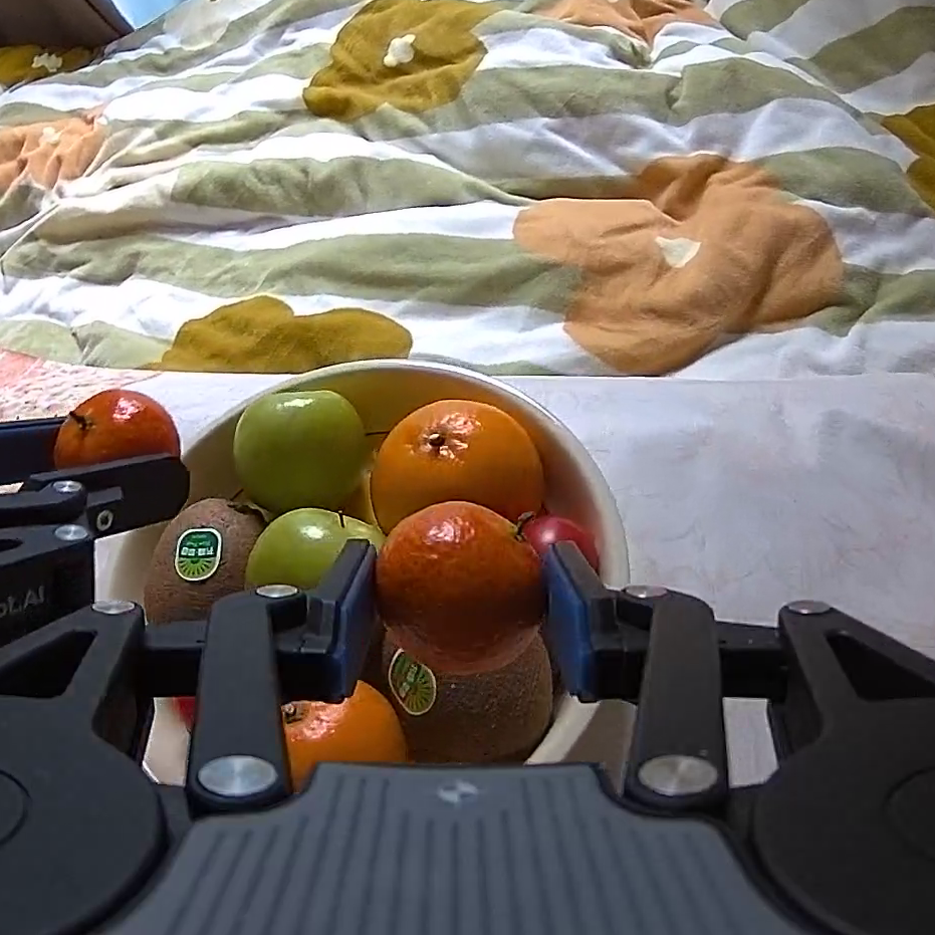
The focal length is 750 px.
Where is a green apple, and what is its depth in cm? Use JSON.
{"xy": [295, 441], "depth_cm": 28.1}
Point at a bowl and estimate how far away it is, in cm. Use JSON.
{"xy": [385, 392], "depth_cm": 31.3}
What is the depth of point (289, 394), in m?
0.29
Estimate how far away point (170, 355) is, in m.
0.69
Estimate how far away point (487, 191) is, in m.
0.74
